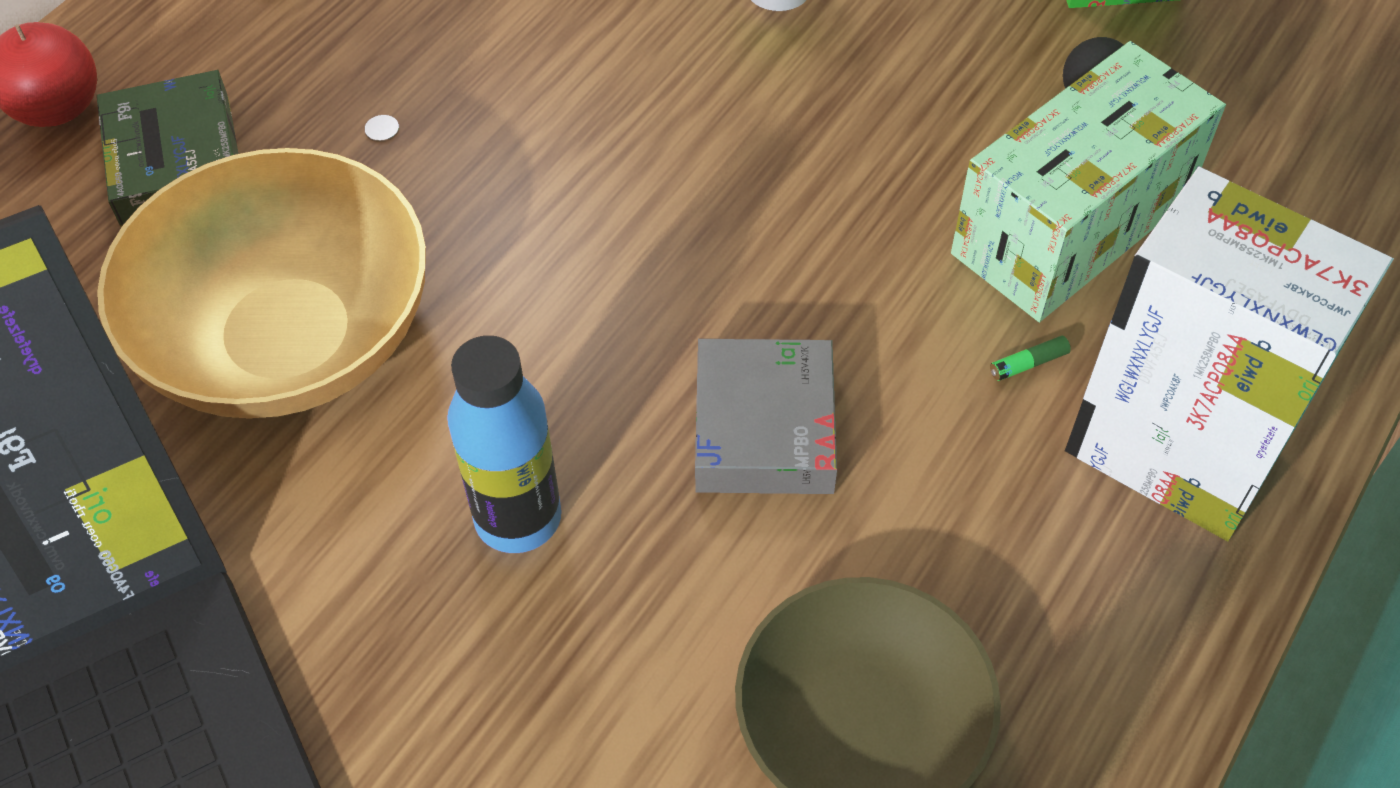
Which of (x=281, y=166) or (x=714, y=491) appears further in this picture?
(x=281, y=166)

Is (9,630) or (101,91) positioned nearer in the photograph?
(9,630)

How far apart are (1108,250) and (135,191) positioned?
545 millimetres

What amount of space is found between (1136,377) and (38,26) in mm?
651

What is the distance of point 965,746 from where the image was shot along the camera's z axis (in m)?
0.70

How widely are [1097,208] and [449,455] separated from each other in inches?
14.08

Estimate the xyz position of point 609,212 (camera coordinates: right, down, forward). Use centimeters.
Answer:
(-5.2, -10.5, 89.9)

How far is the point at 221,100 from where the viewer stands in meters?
0.92

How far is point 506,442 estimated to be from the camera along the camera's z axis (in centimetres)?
69.5

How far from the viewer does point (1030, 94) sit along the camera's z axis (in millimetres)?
949

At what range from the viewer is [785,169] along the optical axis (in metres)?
0.92

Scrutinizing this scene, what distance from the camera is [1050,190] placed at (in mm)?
802

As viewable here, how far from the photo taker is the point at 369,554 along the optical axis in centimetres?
77.6

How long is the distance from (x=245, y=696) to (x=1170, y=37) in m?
0.67

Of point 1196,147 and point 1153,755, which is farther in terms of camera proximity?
point 1196,147

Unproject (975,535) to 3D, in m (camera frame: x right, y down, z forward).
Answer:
(0.138, 0.071, 0.780)

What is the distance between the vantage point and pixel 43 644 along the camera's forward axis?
0.73 m
